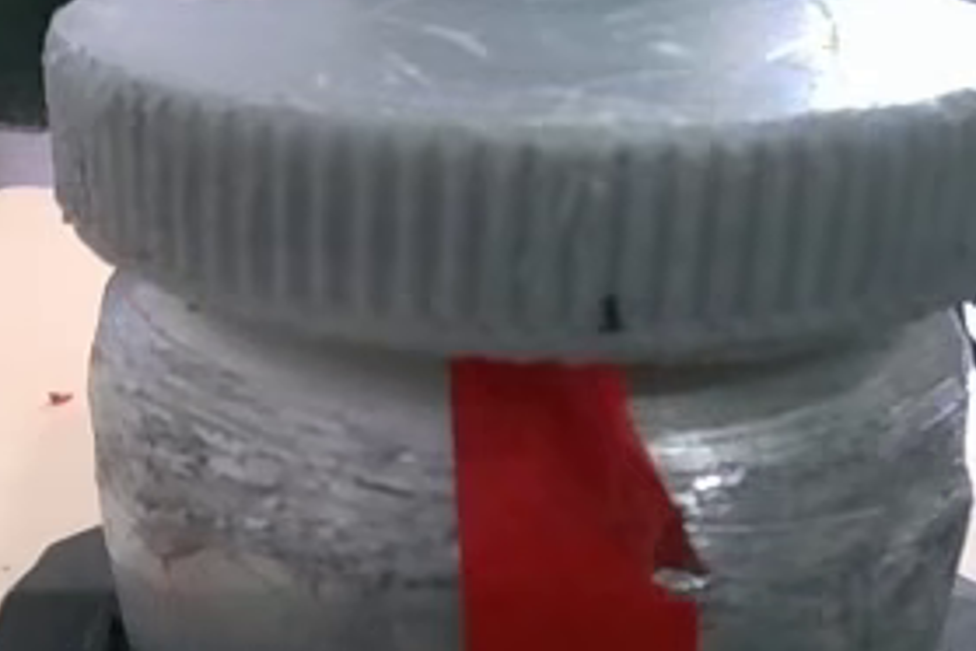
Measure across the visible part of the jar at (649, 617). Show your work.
True span ≈ 4.0 cm
Endpoints: (124, 617), (942, 617)
Span in the image = 942 − 124 = 818 px
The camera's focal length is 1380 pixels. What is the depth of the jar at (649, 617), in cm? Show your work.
Depth = focal length × true span / span in the image = 1380 × 4.0 / 818 = 6.7 cm
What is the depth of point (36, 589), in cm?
7.7
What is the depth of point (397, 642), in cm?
6.0
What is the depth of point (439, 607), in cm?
5.9
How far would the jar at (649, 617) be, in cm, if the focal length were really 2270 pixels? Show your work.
Depth = focal length × true span / span in the image = 2270 × 4.0 / 818 = 11.1 cm
